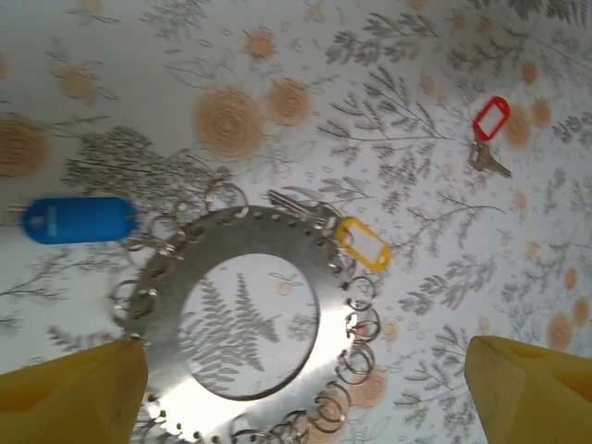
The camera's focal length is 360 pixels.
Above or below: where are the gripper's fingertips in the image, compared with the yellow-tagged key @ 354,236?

The gripper's fingertips appear below the yellow-tagged key @ 354,236 in the image.

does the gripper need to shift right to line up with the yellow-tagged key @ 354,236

yes

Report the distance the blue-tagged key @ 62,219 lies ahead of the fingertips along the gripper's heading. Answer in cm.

About 8.4 cm.

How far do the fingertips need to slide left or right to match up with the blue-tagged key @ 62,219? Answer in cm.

Should be 11.5 cm left.

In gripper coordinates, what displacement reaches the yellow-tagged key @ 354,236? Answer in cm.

It's 3.5 cm right, 4.3 cm down and 14.6 cm forward.

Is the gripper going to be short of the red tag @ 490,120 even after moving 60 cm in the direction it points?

no

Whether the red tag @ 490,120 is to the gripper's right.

yes

